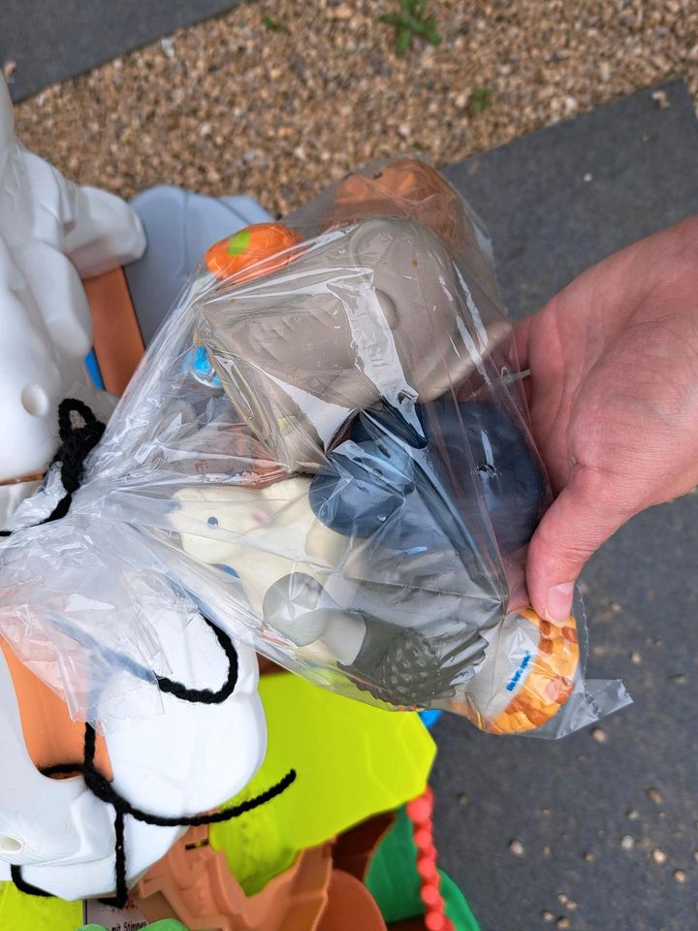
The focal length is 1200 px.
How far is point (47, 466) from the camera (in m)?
0.487
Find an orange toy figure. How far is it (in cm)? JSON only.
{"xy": [407, 201], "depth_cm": 55.0}
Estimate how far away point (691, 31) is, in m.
0.699
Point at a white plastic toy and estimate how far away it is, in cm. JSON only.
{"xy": [258, 533], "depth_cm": 45.4}
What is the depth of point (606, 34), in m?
0.711
